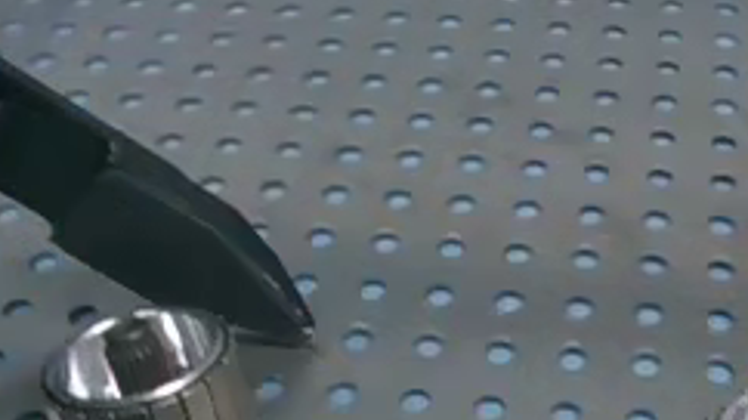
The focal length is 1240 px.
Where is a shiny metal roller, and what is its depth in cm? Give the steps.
Location: (149, 393)
Edges: (55, 412), (241, 379)
Size in pixels = √((241 − 55)² + (412 − 379)²) = 189 px
True size ≈ 3.5 cm
Distance = focal length × true size / size in pixels = 1240 × 3.5 / 189 = 23.0 cm
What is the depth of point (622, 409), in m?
0.265
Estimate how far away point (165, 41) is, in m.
0.358
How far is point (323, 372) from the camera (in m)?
0.271
